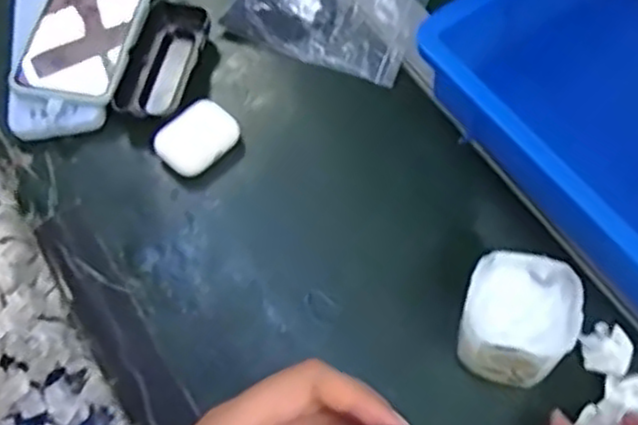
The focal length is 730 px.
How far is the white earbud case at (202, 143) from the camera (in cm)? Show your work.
Edge pixels: (166, 165), (228, 112)
True span ≈ 6.1 cm
Span in the image = √((228 - 166)² + (165 - 112)²) = 82 px
Depth = focal length × true span / span in the image = 730 × 6.1 / 82 = 54.3 cm
